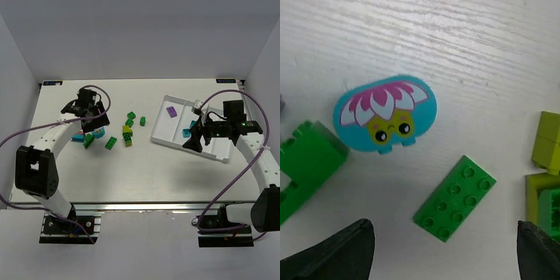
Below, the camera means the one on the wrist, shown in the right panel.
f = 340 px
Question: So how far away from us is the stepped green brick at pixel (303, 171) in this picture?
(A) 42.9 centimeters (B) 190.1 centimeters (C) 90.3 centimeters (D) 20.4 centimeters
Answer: D

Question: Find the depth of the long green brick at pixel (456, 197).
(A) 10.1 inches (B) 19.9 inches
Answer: A

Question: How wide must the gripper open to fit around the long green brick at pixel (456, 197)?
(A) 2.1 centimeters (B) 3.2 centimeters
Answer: B

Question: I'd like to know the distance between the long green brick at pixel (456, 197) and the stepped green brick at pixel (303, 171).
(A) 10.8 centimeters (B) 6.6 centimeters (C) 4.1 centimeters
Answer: A

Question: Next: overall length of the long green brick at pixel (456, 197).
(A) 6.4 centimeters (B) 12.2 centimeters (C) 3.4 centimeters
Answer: A

